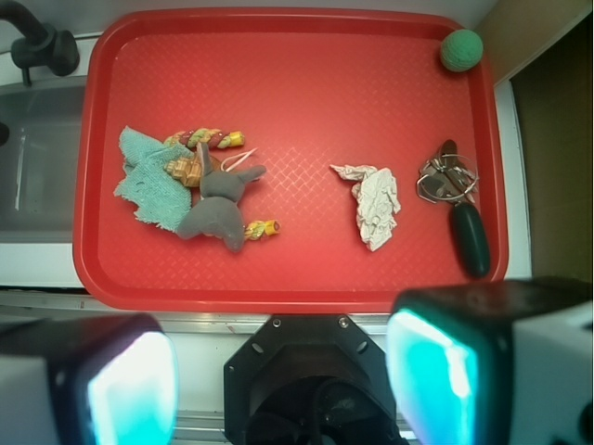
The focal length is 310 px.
Say the depth of the white paper @ (375,203). Use inches. 10.3 inches
Distance of the point at (517,243) from the lens? Use inches. 11.8 inches
How far away does the point at (56,275) sit from the point where this was shot? Use inches. 11.0 inches
From this vantage point, how far off is the point at (151,158)? Use inches. 10.3 inches
